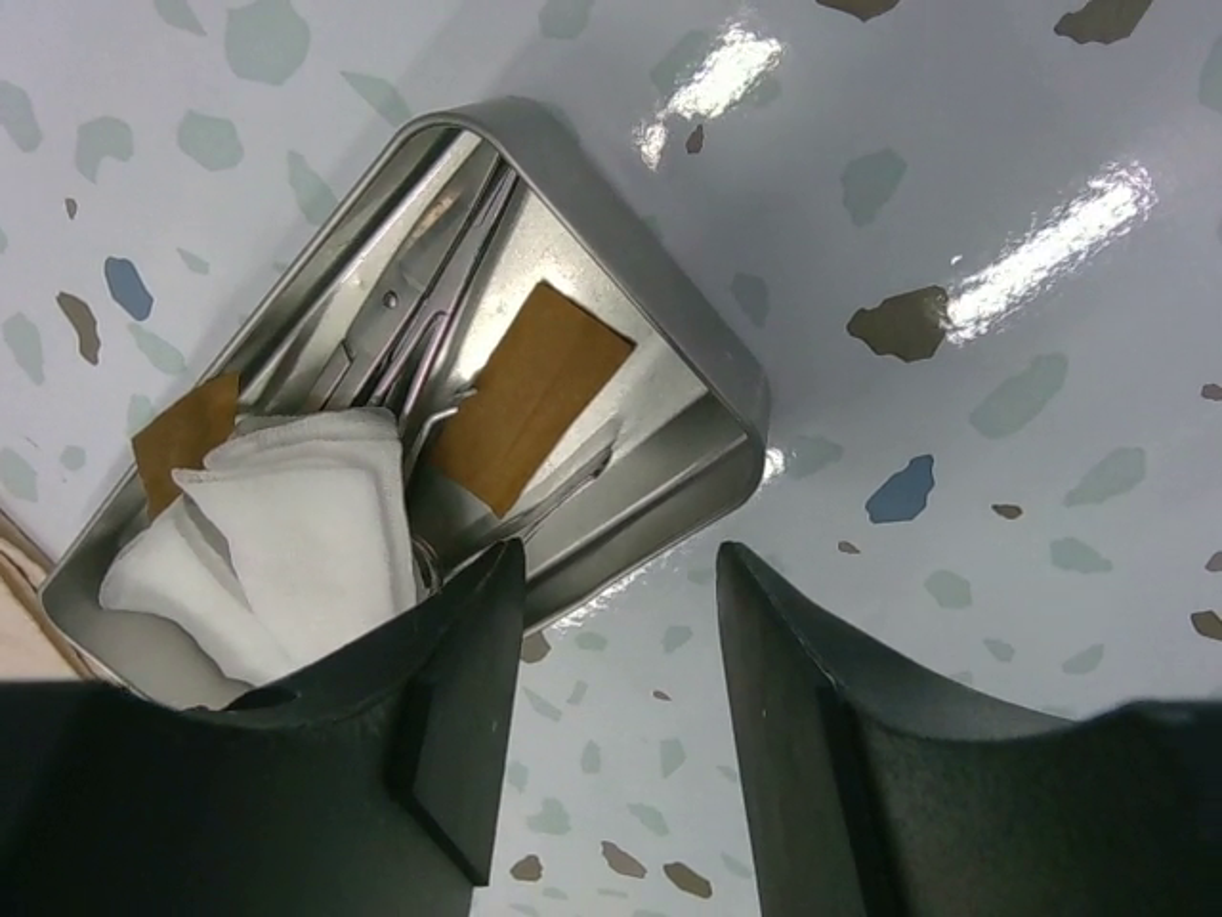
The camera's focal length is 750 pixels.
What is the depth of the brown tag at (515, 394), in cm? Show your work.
Physical size: about 2.3 cm
Endpoints: (482, 372), (565, 429)
Apparent size = sqrt((565 - 482)^2 + (429 - 372)^2) = 101 px
Distance from the camera = focal length * physical size / apparent size = 750 * 2.3 / 101 = 17.1 cm
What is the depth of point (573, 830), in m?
0.253
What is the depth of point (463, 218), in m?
0.152
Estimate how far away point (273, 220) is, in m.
0.164
